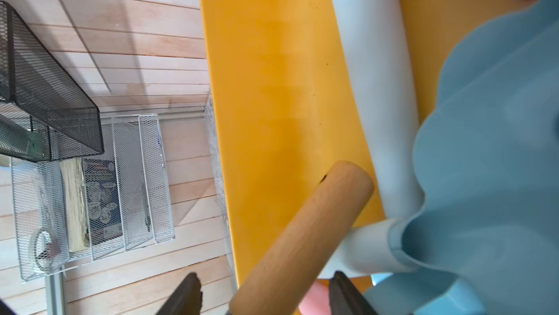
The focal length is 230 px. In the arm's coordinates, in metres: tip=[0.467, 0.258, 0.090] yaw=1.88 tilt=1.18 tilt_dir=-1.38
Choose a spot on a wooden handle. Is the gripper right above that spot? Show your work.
Wooden handle: at (307, 234)
Going straight down, the gripper lands at: (268, 285)
Gap right in the image ≈ 0.000 m
Gap up in the image ≈ 0.020 m
Image right, in the arm's axes = (cos(yaw), sin(yaw)) = (cos(1.88), sin(1.88)) = (-0.304, 0.953)
Image up, in the arm's axes = (-sin(yaw), cos(yaw)) = (-0.953, -0.304)
Move = gap right * image right + gap up * image up = 0.000 * (-0.304, 0.953) + 0.020 * (-0.953, -0.304) = (-0.019, -0.006) m
Goal = tip + move = (0.467, 0.258) + (-0.019, -0.006) = (0.448, 0.252) m
Length of the move = sqrt((-0.019)^2 + (-0.006)^2) = 0.01992 m
Lined up (within 0.02 m)? 0.01992 < 0.02, so yes
